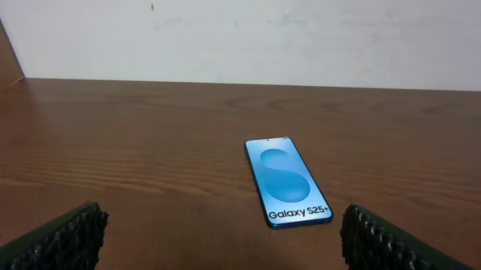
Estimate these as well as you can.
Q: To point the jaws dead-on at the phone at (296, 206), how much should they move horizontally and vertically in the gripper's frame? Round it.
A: The gripper should go 0.08 m to the right and 0.14 m down.
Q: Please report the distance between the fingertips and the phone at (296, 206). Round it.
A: It's 0.23 m.
